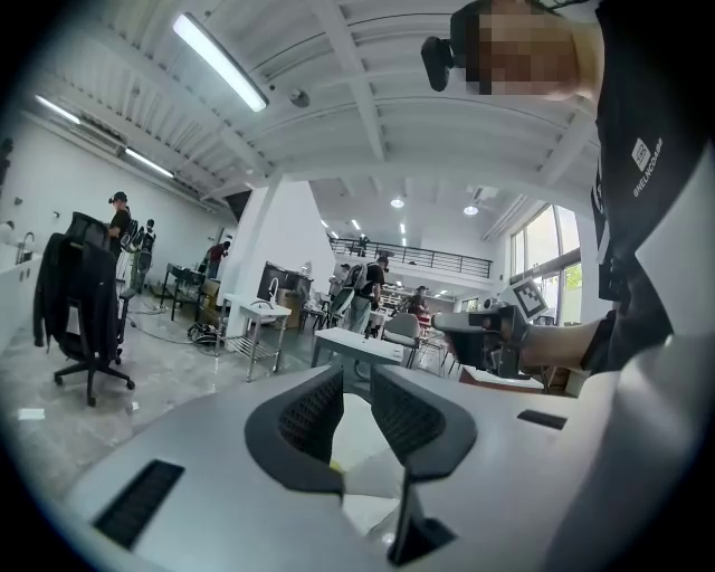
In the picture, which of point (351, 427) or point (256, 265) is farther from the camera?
point (256, 265)

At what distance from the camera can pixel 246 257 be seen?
2177 millimetres

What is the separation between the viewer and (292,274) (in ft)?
11.646

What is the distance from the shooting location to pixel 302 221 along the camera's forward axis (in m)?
4.295

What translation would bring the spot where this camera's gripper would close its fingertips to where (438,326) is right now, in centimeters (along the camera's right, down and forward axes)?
(13.1, 2.5, 15.5)

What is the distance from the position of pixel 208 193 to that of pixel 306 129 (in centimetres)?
353.4

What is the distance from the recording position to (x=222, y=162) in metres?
2.360

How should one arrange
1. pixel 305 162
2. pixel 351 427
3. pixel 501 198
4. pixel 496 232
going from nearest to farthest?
1. pixel 351 427
2. pixel 305 162
3. pixel 501 198
4. pixel 496 232

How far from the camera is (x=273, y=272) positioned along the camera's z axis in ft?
9.303

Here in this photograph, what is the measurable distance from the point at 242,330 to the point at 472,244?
902.6 cm

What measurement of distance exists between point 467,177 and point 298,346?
10.278 feet

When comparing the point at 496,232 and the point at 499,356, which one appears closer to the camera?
the point at 499,356

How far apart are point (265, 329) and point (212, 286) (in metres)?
1.438

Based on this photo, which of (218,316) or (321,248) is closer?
(218,316)

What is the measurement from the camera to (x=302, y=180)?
2444mm

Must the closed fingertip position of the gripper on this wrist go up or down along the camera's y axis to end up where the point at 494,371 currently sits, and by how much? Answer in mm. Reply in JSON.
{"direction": "down", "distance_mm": 103}

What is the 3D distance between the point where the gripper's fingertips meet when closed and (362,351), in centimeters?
125.3

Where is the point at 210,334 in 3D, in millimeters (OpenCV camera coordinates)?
(-2071, 762, 1887)

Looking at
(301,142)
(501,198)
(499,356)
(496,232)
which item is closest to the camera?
(499,356)

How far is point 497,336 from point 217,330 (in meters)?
3.057

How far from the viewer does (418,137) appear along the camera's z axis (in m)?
1.549

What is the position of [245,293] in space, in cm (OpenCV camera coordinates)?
(-155.8, 17.2, 210.4)

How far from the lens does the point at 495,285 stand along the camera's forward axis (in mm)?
6004

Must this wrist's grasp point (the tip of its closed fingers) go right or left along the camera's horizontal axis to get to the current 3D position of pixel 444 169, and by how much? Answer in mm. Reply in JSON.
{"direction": "right", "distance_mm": 996}

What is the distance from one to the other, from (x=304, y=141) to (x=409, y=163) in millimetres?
1468

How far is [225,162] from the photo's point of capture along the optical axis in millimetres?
2369

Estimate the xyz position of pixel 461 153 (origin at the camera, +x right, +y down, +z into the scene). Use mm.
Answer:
(1260, -1530, 1537)
